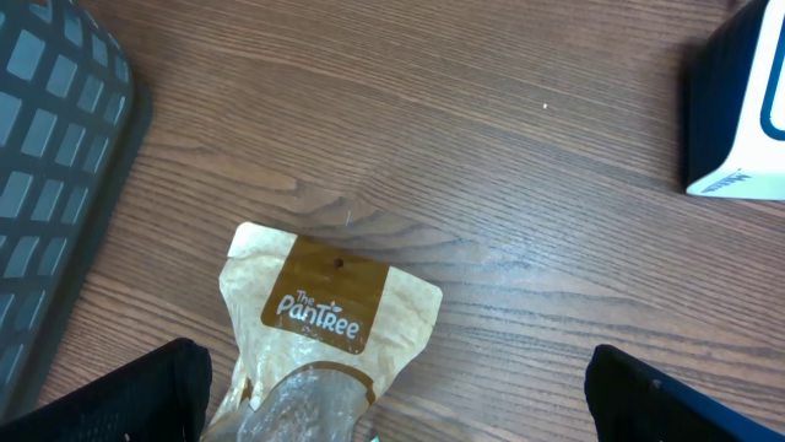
(1) A person stands in front of the camera, facing it. Which of their hands, right or left, is farther from the basket at pixel (49, 184)?
Solution: Left
(2) If the photo were cut vertically halfway between the scanner at pixel (742, 109) and the brown pouch at pixel (325, 322), would the scanner at pixel (742, 109) be on the right or left piece?
Solution: Right
(3) If the brown pouch at pixel (325, 322) had been mistakenly moved to exactly where the scanner at pixel (742, 109) is, which way would it need to go back in the image, right or left?
Solution: Left
